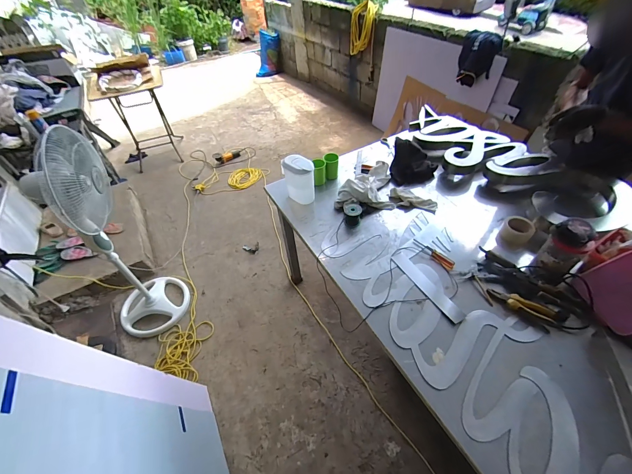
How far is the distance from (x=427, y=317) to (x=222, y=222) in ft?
6.232

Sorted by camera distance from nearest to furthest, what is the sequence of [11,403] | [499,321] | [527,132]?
[11,403], [499,321], [527,132]

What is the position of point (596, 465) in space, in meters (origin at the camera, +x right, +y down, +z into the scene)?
(0.635, 0.517, 0.657)

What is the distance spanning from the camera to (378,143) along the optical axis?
1583mm

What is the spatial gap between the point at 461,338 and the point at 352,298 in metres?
0.340

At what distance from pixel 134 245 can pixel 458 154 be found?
7.314 feet

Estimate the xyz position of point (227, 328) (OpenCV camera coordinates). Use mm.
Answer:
(-536, 548, 1747)

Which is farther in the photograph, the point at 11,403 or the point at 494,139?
the point at 494,139

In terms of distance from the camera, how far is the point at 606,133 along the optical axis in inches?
44.24

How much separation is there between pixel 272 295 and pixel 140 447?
41.40 inches

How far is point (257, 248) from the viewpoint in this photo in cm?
216.1

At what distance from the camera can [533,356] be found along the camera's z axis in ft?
2.688

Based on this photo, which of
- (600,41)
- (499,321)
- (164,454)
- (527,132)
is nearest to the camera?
(499,321)

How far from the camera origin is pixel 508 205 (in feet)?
4.460

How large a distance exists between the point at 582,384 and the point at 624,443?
12.9 cm

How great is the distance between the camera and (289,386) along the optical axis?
4.978ft

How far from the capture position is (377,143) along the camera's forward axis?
5.200 feet

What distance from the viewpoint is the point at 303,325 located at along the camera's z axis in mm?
1731

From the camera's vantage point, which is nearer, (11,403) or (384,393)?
(11,403)

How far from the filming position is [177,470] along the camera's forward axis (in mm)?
1024

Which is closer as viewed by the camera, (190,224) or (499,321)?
(499,321)

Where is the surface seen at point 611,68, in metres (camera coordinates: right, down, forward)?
(1.125, -0.642, 1.102)

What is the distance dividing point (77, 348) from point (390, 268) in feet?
3.619
